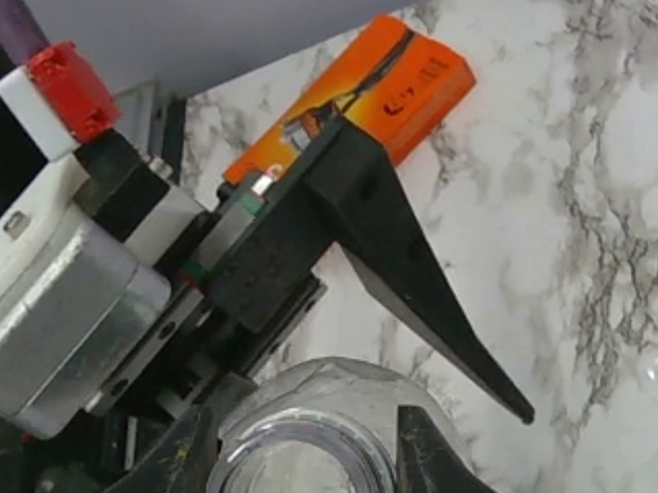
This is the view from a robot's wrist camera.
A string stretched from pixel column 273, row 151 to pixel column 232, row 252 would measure 0.410 meters.
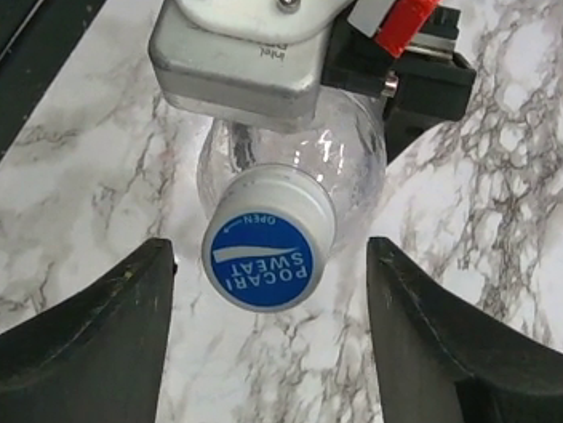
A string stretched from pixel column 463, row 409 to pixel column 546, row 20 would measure 0.649 meters.
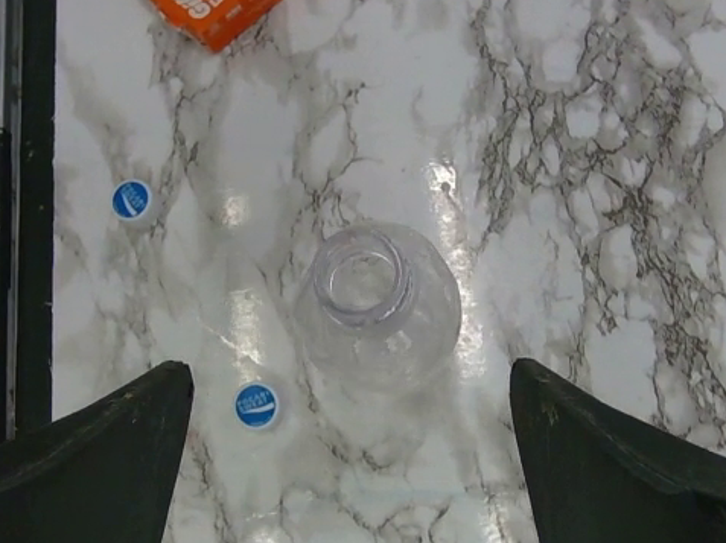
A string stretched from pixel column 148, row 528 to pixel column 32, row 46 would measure 0.438 meters.
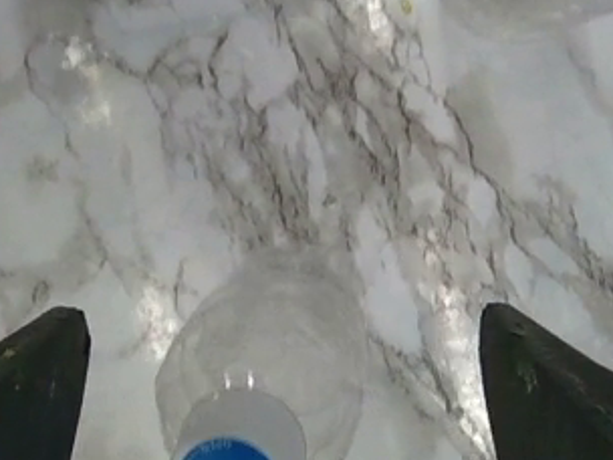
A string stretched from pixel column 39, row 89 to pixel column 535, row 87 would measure 0.238 meters.
